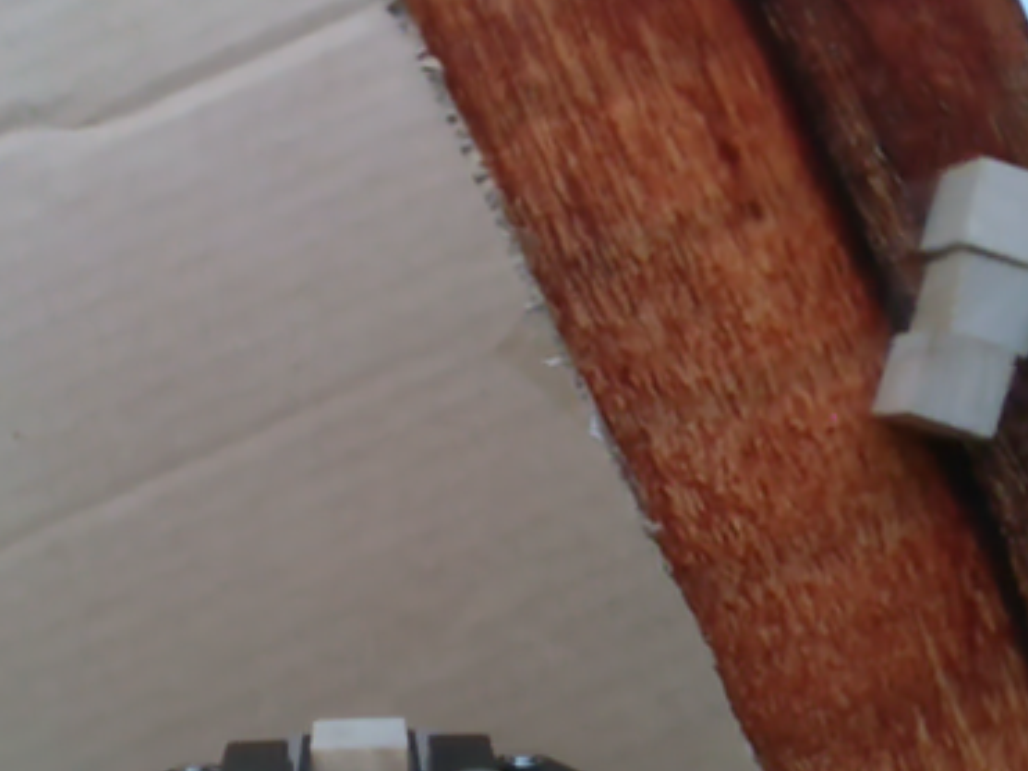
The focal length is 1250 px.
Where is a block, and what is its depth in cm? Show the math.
Pixel: (996, 203)
Opposite edges: (985, 252), (1007, 166)
Apparent size = √((1007 − 985)² + (252 − 166)²) = 89 px
True size ≈ 2.0 cm
Distance from the camera = focal length × true size / apparent size = 1250 × 2.0 / 89 = 28.1 cm
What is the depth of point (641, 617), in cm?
28.6
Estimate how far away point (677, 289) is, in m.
0.29
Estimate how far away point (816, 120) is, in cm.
29.6
